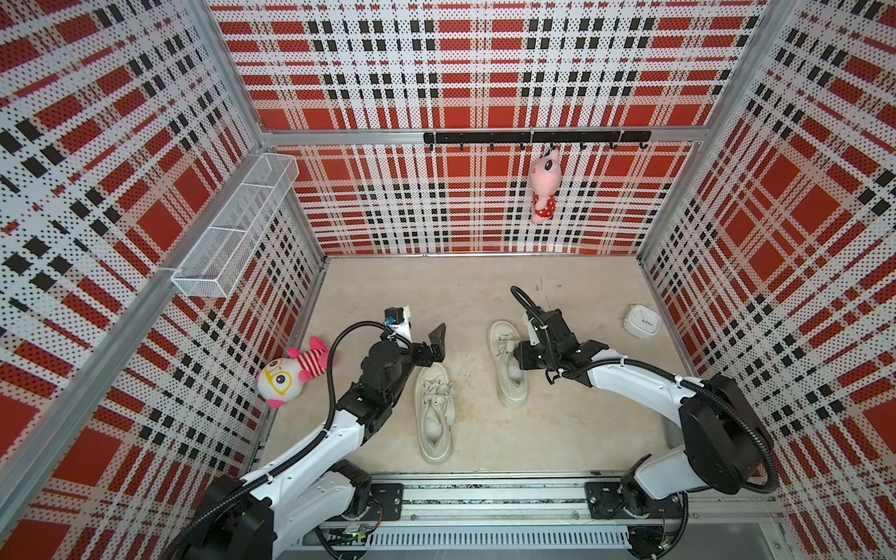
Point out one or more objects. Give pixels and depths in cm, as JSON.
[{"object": "white wire mesh basket", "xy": [213, 269], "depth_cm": 69.6}, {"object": "pink hanging plush toy", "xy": [545, 176], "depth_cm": 92.7}]
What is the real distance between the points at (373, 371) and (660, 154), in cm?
97.4
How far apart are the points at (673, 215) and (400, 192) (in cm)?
87.0
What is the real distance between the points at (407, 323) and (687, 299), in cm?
86.6
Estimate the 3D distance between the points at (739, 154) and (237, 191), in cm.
120.3
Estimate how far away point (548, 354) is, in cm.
73.2
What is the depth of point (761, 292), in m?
0.779
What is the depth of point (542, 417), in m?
0.874
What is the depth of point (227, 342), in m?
0.802
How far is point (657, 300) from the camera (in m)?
1.172
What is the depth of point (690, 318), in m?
1.025
